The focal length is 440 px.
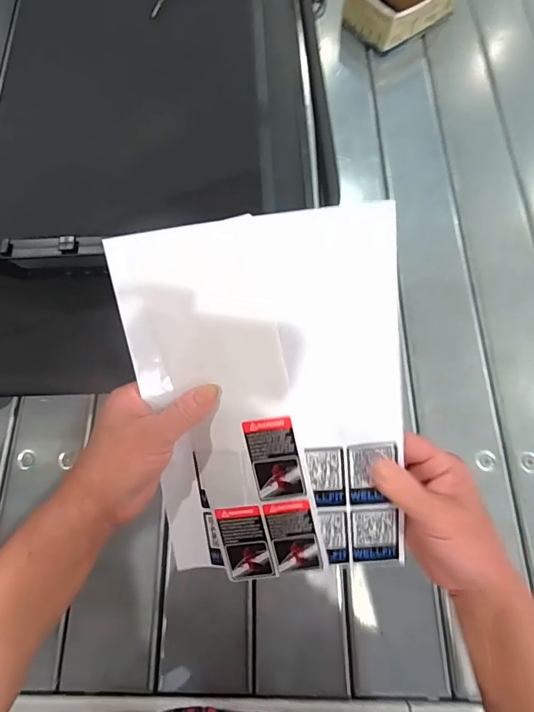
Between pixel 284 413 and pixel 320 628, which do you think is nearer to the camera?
pixel 284 413

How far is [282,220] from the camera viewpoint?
0.263 metres

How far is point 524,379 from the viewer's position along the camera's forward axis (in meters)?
0.566

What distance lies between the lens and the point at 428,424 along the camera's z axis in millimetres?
553

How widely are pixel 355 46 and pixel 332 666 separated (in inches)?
37.42

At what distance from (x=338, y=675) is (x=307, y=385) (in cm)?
35.6

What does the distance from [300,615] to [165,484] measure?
0.263 m

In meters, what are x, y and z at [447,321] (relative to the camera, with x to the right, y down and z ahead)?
(0.241, -0.048, 0.600)

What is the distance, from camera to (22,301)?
57.7 cm

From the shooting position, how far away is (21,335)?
0.572 m

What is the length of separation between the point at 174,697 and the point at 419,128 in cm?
84.9

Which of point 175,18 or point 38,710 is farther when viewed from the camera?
point 175,18

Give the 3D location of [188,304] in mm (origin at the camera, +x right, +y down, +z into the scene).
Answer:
(-51, -33, 277)

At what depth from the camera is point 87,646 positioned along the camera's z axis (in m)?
0.471

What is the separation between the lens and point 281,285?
0.276 meters

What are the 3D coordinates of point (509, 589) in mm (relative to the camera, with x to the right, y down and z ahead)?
(150, 145, 288)

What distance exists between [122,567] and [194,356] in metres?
0.326

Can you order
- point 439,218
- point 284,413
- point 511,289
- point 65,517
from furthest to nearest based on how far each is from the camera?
point 439,218 > point 511,289 > point 284,413 > point 65,517

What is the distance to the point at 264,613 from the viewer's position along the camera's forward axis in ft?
1.590

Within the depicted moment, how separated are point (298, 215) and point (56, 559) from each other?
248 mm

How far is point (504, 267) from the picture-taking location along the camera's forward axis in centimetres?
60.8

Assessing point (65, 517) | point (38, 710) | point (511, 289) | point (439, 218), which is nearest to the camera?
point (65, 517)

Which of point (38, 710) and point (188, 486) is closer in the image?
point (188, 486)
